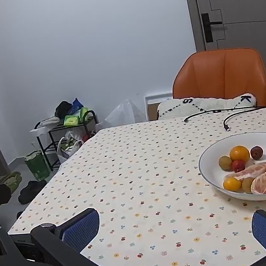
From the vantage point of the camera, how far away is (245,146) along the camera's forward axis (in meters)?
0.453

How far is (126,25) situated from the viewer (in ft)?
6.114

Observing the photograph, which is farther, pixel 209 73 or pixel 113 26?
pixel 113 26

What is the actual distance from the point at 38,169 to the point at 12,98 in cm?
88.4

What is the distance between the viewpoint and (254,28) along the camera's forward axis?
1.563 m

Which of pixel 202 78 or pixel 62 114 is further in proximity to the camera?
pixel 62 114

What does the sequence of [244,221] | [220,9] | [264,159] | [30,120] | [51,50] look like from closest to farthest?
[244,221], [264,159], [220,9], [51,50], [30,120]

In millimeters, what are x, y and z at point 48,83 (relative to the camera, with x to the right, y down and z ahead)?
(-865, -499, 2290)

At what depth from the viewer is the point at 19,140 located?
2725 mm

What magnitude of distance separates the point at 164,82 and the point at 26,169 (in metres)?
1.924

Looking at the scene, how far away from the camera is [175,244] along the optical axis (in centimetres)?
30.7

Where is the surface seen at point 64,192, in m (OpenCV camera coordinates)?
(-0.162, 0.134, 0.525)

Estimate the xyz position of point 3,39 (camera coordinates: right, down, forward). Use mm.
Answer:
(-1461, -1041, 2216)

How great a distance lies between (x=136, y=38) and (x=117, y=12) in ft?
0.935

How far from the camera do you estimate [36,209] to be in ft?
1.613

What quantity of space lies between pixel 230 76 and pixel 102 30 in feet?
4.283

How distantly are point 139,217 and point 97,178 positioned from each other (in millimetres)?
191

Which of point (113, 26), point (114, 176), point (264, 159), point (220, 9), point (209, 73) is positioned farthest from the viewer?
point (113, 26)

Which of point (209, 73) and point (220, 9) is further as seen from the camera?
point (220, 9)

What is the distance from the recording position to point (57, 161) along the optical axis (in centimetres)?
237.2

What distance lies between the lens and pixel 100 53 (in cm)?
202.5

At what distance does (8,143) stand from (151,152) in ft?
9.063

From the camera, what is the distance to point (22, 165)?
281.5 centimetres
